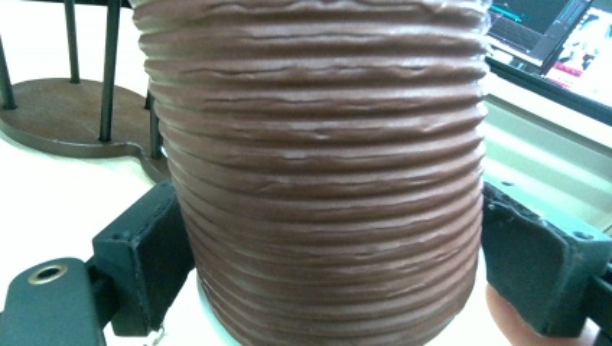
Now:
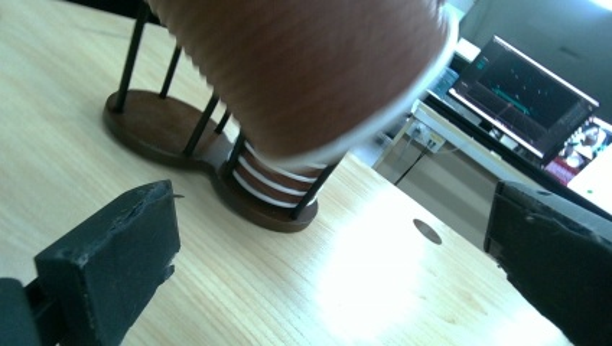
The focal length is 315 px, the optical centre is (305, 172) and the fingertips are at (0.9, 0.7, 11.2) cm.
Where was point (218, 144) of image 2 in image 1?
[148, 122]
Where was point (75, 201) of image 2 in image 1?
out of view
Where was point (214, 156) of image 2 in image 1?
[141, 136]
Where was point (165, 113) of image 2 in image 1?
[77, 98]
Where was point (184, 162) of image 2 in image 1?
[102, 149]
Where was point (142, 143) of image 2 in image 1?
[42, 139]
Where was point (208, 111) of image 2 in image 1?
[108, 81]
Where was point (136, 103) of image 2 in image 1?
[37, 94]
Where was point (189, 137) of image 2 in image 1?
[100, 119]
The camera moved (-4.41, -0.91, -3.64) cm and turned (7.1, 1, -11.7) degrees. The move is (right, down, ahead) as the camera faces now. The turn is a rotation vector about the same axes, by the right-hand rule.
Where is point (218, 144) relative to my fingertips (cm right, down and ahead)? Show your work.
In image 1: (148, 122)
Lens distortion: small
Corrected for the turn = (148, 122) rotated by (-7.1, -1, 11.7) degrees = (153, 130)
Shift in x = 153 − 218 = -65 px
Pixels from centre = 153 − 305 = -152 px
Depth = (focal length × move right − pixels from centre × move ahead) ÷ shift = (315 × (-4.41) − (-152) × (-3.64)) ÷ (-65) = (-1389.15 − 553.28) ÷ (-65) = -1942.43 ÷ (-65) = 29.9 cm
Right of the camera = (x − centre x) × depth ÷ focal length = (218 − 305) × 29.9 ÷ 315 = -8.3 cm
Down from the camera = (y − centre y) × depth ÷ focal length = (144 − 172) × 29.9 ÷ 315 = -2.7 cm
Offset = (right, down, depth) − fingertips = (-8.3, -2.7, 29.9) − (0.9, 0.7, 11.2) = (-9.2, -3.4, 18.7) cm
Is that point where the fingertips would close? no
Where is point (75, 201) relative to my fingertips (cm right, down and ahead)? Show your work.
In image 1: out of view, so can't triangulate
Depth by eye ≈ 17.9 cm
Right of the camera = (x − centre x) × depth ÷ focal length = (75 − 305) × 17.9 ÷ 315 = -13.1 cm
Down from the camera = (y − centre y) × depth ÷ focal length = (201 − 172) × 17.9 ÷ 315 = 1.6 cm
Offset = (right, down, depth) − fingertips = (-13.1, 1.6, 17.9) − (0.9, 0.7, 11.2) = (-14.0, 0.9, 6.7) cm
Is that point where the fingertips would close? no
